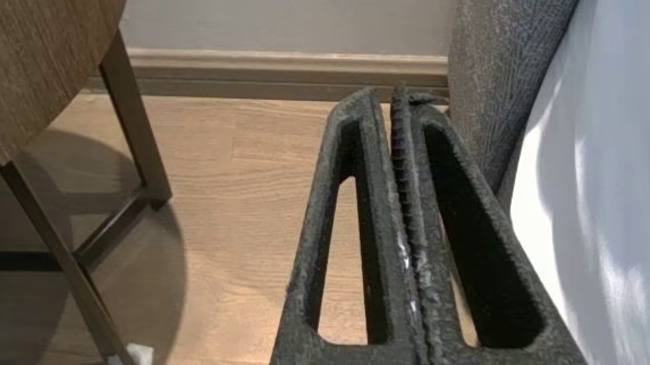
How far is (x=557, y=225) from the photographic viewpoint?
0.425 metres

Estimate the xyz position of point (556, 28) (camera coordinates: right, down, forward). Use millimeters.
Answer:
(130, -87, 412)

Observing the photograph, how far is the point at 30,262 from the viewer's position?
79.9 cm

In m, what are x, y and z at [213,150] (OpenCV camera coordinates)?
(-0.145, -0.043, 0.943)

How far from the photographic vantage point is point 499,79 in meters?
0.485

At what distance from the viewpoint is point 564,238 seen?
413 mm

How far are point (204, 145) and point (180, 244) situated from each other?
150 mm

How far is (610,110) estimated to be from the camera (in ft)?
1.166

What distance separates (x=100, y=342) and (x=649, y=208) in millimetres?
559

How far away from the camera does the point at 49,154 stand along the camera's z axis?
92.5 cm

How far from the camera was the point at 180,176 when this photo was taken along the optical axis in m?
0.919

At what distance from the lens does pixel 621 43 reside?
1.132ft

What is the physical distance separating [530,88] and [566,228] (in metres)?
0.101

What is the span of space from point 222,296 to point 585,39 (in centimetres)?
53.3

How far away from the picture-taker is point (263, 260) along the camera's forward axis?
0.839m

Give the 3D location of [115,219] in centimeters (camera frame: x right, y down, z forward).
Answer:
(-24.4, 4.2, 84.3)
